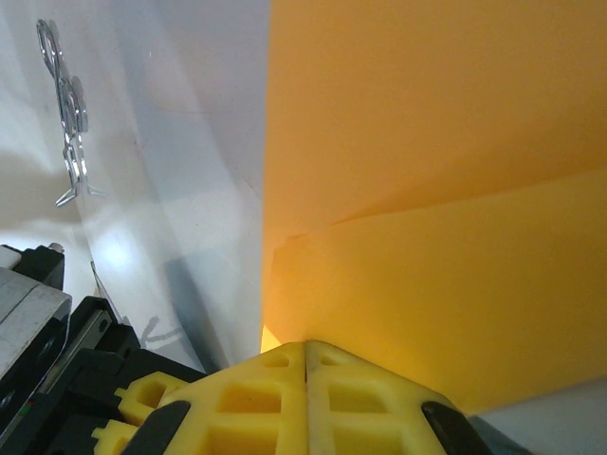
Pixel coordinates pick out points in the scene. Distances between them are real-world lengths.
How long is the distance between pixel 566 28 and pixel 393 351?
57mm

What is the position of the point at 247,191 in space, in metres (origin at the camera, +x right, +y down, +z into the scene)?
(-0.015, -0.010, 0.104)

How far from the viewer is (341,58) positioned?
0.062 m

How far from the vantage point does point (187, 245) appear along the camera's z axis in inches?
6.51

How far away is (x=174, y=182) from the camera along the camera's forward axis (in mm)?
155

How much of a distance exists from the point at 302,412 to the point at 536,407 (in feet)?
0.113

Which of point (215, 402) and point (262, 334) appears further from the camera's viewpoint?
point (262, 334)

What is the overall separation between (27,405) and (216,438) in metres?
0.127

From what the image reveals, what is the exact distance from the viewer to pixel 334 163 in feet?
0.233

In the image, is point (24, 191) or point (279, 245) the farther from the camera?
point (24, 191)

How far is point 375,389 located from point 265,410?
0.072ft

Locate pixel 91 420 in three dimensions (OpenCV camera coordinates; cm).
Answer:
(-8.2, 7.5, 14.3)

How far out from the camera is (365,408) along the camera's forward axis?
73 mm

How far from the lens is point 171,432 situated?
55 millimetres

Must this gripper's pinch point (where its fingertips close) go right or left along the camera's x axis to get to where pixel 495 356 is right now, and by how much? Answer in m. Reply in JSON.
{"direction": "right", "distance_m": 0.028}

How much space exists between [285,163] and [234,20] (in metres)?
0.035

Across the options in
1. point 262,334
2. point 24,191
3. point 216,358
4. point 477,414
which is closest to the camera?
point 477,414

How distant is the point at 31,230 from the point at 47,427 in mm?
571

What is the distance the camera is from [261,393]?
0.072 metres

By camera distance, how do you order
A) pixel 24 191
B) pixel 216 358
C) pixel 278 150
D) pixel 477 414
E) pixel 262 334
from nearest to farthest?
pixel 477 414 < pixel 278 150 < pixel 262 334 < pixel 216 358 < pixel 24 191

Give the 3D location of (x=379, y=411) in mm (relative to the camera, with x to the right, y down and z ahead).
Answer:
(15, 35, 70)

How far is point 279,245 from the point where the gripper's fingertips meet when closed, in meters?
0.030

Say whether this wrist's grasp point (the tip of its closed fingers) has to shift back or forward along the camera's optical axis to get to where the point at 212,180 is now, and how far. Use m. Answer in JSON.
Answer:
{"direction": "forward", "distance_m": 0.027}

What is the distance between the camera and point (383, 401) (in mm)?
69

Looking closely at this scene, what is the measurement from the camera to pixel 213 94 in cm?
10.4

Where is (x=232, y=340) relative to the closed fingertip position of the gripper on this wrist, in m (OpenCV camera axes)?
(-0.030, 0.013, 0.059)

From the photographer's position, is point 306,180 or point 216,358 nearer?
point 306,180
